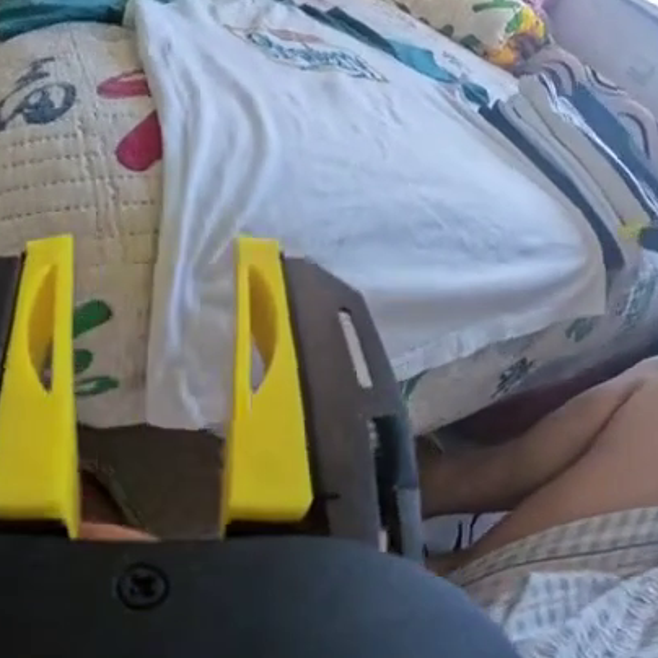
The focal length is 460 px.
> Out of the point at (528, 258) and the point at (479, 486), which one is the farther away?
point at (479, 486)
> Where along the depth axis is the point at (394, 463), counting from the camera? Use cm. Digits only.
8.0
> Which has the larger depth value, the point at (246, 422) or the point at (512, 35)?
point at (512, 35)
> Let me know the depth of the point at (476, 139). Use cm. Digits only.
57.5
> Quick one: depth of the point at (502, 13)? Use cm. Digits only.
133.8
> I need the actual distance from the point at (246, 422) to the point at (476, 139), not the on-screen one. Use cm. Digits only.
59.9
